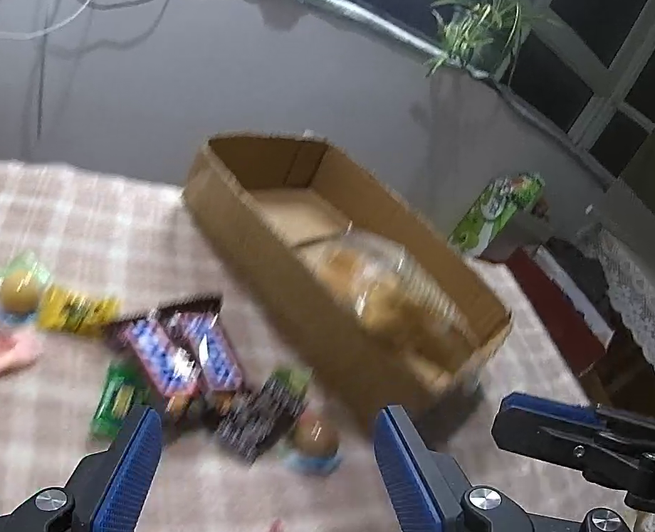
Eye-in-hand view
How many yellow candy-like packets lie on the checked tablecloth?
Just one

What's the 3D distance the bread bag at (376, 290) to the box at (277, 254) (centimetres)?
6.9 cm.

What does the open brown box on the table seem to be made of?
It seems to be made of cardboard.

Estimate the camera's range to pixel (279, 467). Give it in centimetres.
21.5 cm.

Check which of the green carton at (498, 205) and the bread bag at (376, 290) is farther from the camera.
The green carton.

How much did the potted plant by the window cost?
Can't tell from the photo

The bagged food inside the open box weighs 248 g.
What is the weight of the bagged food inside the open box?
The bagged food weighs 248 g.

